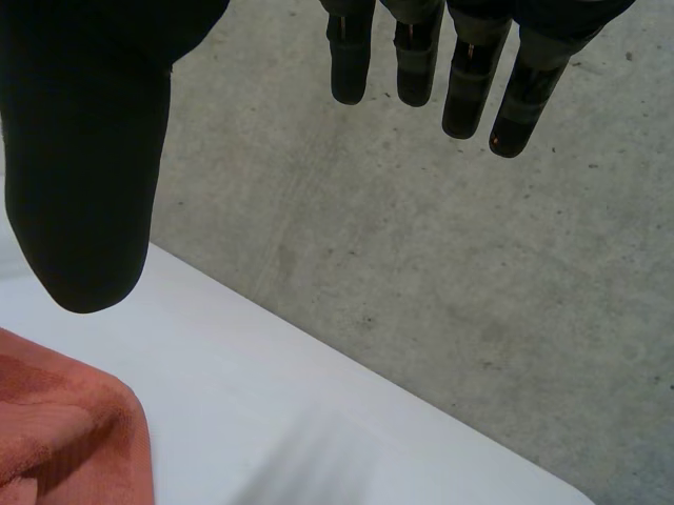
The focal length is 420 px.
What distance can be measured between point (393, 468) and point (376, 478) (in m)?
0.037

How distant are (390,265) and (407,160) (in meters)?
0.174

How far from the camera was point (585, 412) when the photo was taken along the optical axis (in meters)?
0.626

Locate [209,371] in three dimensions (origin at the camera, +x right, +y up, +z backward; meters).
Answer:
(-0.152, -0.151, -0.507)

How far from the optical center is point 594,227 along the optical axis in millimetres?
600

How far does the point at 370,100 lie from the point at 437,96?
0.351ft

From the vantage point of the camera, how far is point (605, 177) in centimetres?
58.9

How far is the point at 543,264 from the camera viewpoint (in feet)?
2.047

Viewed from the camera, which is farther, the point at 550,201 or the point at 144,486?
the point at 550,201

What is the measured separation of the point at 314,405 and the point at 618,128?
569mm

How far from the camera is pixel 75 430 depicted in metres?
0.328

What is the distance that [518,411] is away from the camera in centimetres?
65.5

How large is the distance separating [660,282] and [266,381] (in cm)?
56.6

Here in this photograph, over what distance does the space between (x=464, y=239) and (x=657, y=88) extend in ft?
1.066

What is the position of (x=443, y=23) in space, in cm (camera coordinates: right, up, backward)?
(16.9, 34.5, -63.0)

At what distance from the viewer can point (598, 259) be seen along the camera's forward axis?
60.2cm

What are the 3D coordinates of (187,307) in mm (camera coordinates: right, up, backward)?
(-225, -91, -641)

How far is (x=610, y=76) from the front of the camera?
0.575 m

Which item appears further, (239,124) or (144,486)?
(239,124)

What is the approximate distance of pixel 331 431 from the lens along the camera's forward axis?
1.649 feet

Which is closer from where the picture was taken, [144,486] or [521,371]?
[144,486]
